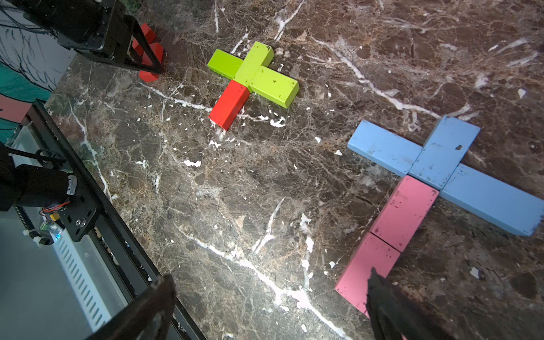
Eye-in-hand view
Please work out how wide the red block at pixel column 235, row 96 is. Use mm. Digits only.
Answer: 33
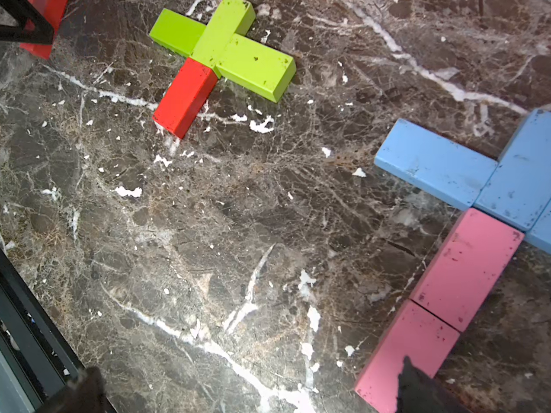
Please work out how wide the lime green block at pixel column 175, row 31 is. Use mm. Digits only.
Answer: 32
